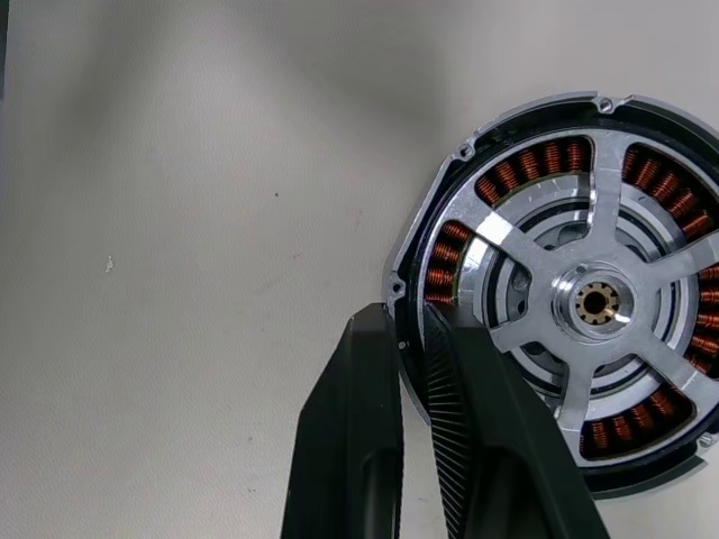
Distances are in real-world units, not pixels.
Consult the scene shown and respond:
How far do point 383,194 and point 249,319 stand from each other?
5.5 centimetres

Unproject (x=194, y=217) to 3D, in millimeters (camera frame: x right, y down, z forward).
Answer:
(-48, -16, 132)

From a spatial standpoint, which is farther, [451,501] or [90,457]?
[90,457]

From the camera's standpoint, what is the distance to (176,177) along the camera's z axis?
0.132 metres

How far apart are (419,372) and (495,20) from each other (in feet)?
0.353

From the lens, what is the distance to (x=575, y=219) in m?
0.109

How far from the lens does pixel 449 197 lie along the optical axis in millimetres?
111

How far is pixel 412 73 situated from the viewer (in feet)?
0.432

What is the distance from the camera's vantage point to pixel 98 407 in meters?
0.132

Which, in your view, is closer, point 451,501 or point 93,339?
point 451,501

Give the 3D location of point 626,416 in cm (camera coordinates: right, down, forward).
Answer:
(6.9, 3.7, 11.1)

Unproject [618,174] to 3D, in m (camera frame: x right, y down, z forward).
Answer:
(0.063, -0.023, 0.104)

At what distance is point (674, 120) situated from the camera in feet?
0.348

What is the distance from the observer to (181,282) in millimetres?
132

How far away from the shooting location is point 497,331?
0.362 ft

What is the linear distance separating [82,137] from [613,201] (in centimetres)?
14.7

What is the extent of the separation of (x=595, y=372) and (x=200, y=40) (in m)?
0.144

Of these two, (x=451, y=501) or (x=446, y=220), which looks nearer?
(x=451, y=501)

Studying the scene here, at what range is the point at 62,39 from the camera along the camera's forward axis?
0.422 feet

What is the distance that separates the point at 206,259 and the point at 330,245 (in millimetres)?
38

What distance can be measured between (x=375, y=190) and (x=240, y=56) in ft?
0.187
